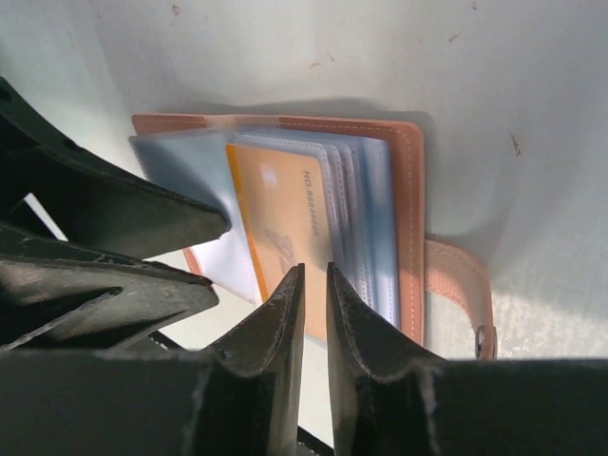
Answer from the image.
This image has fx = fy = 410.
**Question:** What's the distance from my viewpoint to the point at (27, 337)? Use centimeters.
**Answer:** 15.4 cm

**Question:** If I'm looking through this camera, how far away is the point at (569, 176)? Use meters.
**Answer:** 0.104 m

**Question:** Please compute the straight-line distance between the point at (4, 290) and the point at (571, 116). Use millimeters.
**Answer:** 188 mm

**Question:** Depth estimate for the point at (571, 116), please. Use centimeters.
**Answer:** 9.7 cm

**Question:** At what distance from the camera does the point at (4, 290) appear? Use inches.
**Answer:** 5.9 in

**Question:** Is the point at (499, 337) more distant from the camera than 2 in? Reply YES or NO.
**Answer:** YES

